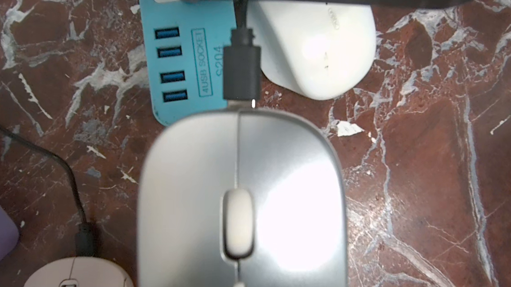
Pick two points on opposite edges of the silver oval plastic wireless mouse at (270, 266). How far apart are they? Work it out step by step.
Physical size ≈ 5.4 cm
Edge pixels: (138, 268), (346, 265)
Size in pixels = √((346 − 138)² + (268 − 265)²) = 208 px
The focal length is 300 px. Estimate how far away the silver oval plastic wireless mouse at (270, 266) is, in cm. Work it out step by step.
Depth = focal length × physical size ÷ size in pixels = 300 × 5.4 ÷ 208 = 7.8 cm
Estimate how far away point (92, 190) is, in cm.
18.4
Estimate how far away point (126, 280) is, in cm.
16.8
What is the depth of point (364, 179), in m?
0.192
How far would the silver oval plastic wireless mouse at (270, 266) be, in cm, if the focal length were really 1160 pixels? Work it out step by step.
Depth = focal length × physical size ÷ size in pixels = 1160 × 5.4 ÷ 208 = 30.1 cm
